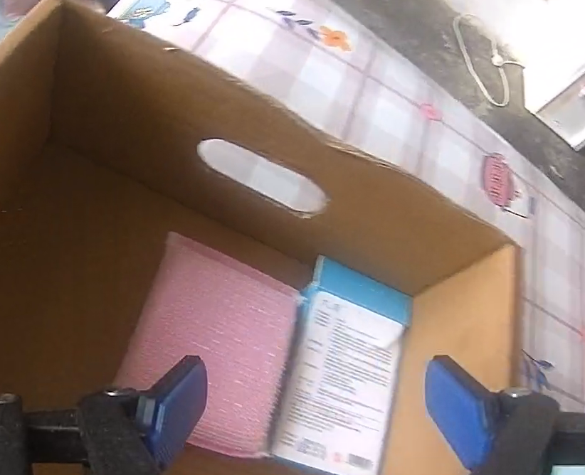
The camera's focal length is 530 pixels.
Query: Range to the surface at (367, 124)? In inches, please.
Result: ~18.0 in
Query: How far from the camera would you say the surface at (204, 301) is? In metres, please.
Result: ~0.285 m
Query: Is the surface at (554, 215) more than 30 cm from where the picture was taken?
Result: yep
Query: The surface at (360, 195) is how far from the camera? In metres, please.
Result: ~0.286 m
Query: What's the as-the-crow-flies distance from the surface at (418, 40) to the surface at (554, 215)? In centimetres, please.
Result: ~108.2 cm
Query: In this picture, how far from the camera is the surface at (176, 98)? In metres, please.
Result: ~0.262 m
